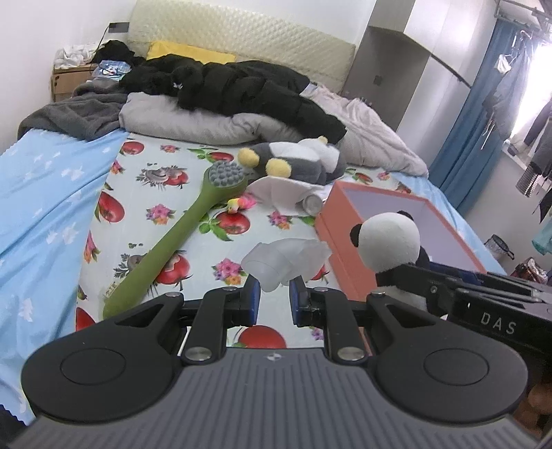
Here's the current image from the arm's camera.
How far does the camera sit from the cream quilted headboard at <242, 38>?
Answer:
~160.2 centimetres
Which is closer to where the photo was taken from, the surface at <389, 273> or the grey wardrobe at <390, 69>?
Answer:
the surface at <389, 273>
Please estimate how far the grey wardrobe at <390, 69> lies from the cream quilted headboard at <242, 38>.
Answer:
~137.0 centimetres
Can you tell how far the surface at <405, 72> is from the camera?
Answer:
~179.5 centimetres
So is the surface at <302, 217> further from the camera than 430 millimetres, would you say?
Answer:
yes
